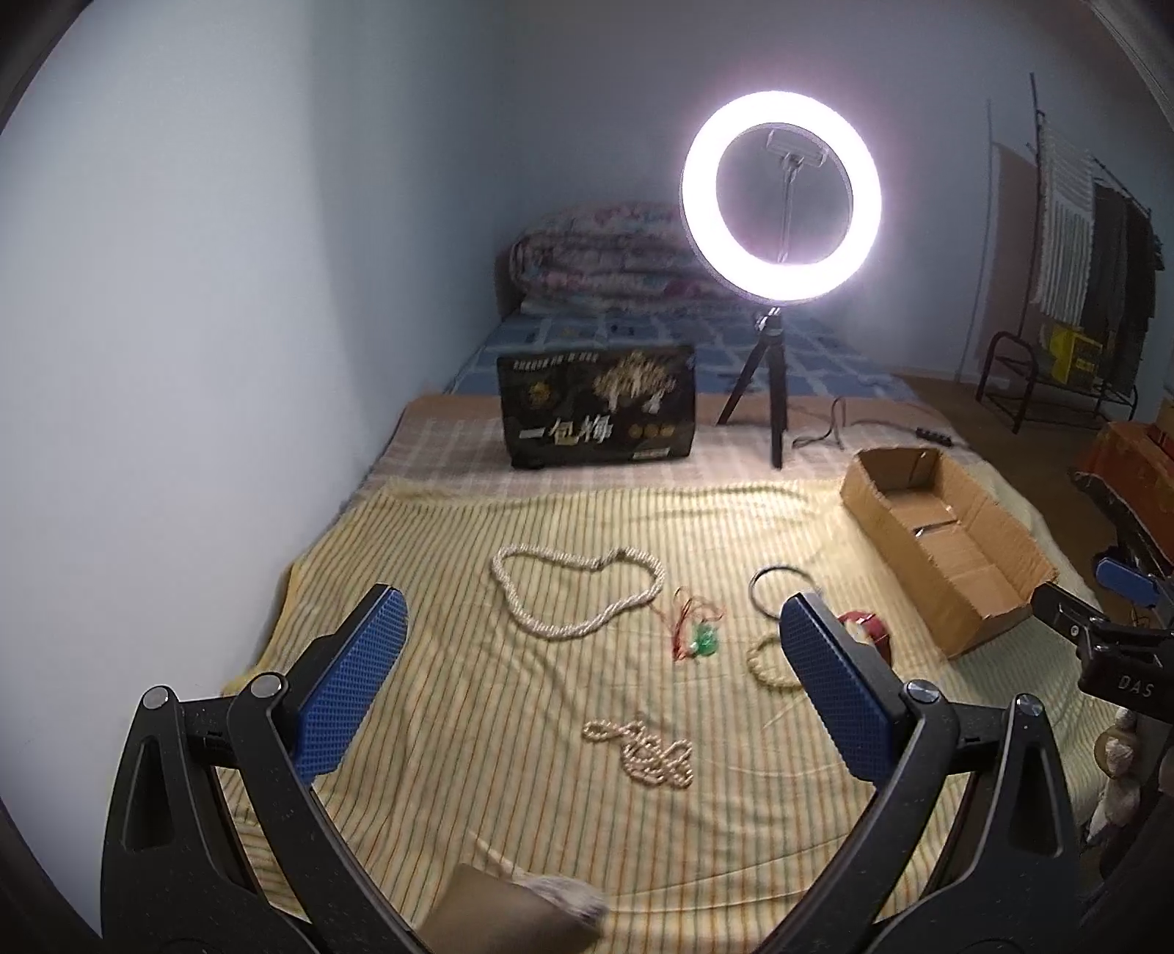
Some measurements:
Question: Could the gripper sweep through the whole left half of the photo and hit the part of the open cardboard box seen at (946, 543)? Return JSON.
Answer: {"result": "no"}

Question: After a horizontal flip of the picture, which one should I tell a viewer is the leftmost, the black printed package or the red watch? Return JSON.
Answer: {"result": "the red watch"}

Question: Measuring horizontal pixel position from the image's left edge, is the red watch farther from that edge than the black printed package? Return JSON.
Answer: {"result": "yes"}

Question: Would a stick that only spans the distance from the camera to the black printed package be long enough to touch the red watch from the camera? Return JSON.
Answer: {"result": "yes"}

